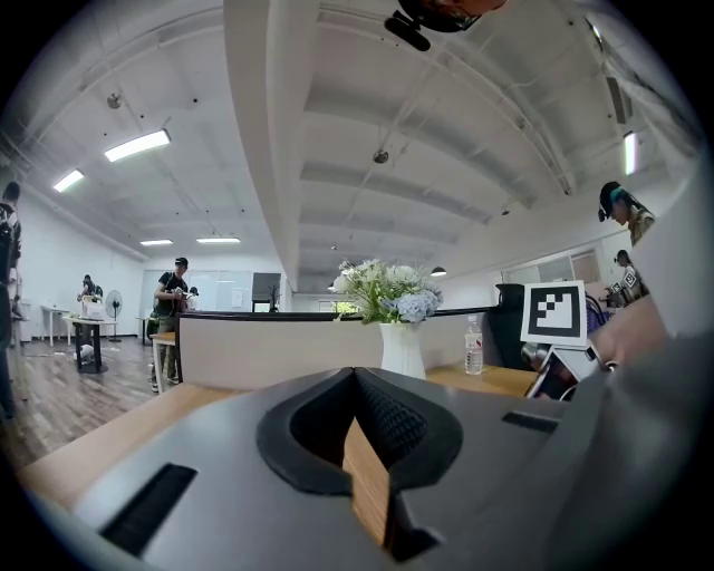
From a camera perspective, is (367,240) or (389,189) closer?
(389,189)

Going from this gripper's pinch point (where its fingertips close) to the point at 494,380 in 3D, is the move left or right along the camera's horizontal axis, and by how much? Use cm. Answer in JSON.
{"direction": "right", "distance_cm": 47.4}

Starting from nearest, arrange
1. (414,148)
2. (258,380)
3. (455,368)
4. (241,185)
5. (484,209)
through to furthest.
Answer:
(258,380) → (455,368) → (414,148) → (241,185) → (484,209)

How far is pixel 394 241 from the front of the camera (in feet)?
17.347

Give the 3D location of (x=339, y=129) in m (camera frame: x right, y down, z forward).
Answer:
(-0.193, -2.347, 1.995)

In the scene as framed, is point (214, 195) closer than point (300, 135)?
No

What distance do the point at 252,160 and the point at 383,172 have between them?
8.769ft

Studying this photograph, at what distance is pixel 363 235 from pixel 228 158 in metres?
3.839

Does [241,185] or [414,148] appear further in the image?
[241,185]

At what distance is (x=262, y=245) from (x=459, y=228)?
616.6cm

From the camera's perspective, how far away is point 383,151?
1706mm

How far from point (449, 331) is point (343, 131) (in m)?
2.942

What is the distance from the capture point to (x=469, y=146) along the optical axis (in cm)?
201.6

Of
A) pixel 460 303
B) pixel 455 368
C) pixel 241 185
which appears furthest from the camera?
pixel 460 303

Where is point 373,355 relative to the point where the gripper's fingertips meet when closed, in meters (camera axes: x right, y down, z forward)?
(0.069, 0.207, 0.491)

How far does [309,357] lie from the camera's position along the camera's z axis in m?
0.540

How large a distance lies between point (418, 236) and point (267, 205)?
4.482 m

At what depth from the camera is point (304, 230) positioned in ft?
14.805

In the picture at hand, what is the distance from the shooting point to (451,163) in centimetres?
248.7

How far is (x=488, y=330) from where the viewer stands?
77.7cm

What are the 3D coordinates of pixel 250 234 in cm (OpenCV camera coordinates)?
(-302.6, -151.4, 444.9)

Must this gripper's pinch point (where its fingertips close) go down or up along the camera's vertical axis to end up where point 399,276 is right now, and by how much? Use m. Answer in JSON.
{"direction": "up", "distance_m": 0.070}

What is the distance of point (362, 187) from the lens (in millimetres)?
3140

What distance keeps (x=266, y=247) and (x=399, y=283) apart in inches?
208.69

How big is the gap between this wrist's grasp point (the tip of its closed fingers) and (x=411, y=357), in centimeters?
19.2

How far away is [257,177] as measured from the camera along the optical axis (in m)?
1.167

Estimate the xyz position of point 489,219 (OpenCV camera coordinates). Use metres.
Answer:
(4.251, -2.078, 4.209)
